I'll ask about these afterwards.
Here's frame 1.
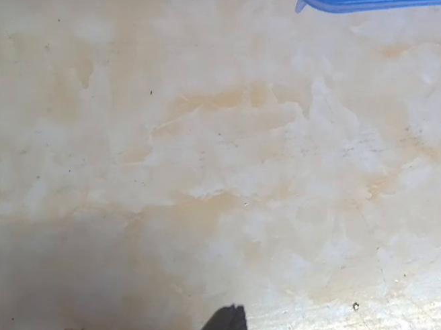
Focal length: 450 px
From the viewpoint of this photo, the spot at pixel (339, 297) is 260 millimetres away.
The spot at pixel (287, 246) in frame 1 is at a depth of 258 millimetres.
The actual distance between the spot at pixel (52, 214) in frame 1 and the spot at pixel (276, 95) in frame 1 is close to 122 millimetres.
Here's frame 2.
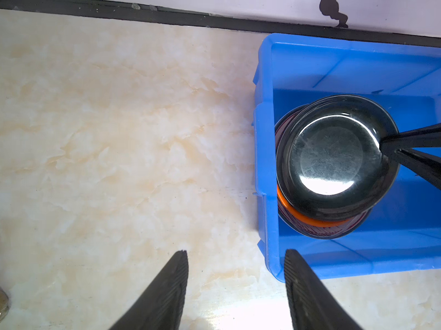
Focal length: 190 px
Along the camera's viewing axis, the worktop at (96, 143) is 273 millimetres out.
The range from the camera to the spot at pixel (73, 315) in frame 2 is 252 millimetres.
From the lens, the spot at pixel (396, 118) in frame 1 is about 242 millimetres away.
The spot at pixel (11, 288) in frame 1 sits 272 millimetres from the camera.
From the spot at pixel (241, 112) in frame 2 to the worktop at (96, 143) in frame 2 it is 214 millimetres.
